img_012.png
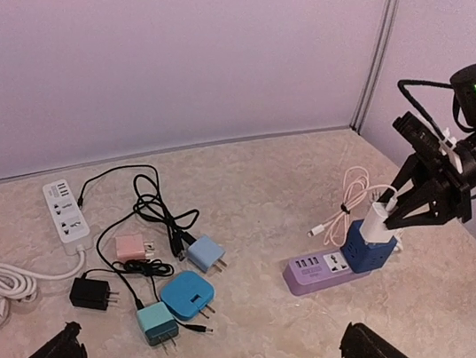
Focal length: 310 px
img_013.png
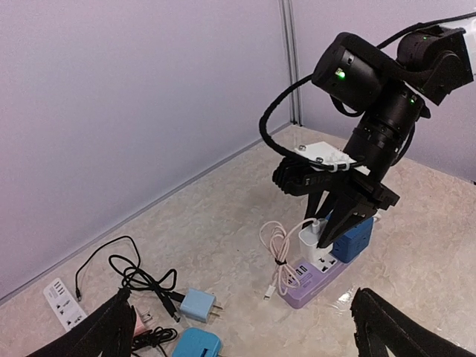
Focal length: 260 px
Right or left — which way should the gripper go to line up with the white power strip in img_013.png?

left

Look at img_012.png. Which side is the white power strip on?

left

